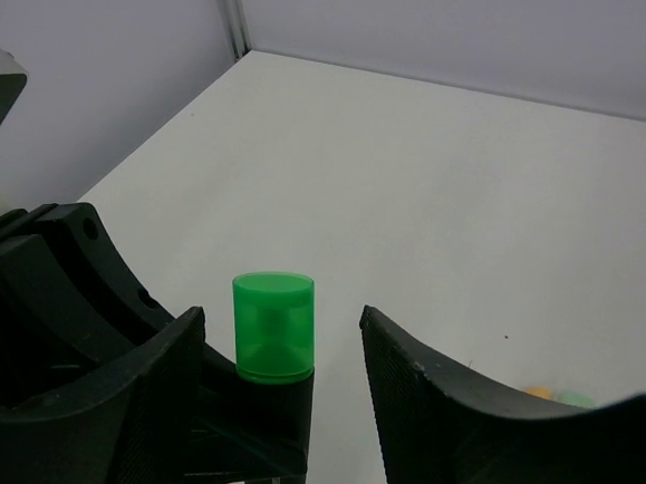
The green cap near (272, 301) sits 17 millimetres from the gripper's fingertips.
